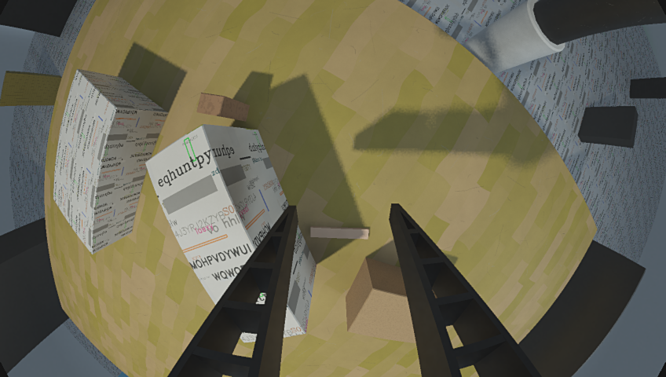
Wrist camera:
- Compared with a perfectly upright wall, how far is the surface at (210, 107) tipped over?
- 90 degrees
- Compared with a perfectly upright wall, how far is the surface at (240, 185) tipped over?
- 0 degrees
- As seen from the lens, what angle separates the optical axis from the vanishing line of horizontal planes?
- 78 degrees
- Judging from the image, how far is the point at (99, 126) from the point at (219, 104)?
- 5.7 inches
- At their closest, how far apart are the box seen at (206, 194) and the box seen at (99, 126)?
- 3.4 inches
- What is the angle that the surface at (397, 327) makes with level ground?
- 0 degrees
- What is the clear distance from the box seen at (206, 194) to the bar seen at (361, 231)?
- 0.3 inches
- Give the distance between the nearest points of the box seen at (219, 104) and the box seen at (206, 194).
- 0.6 inches
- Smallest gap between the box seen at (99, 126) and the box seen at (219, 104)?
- 3.4 inches
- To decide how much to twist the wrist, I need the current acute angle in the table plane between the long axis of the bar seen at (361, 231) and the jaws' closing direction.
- 3 degrees
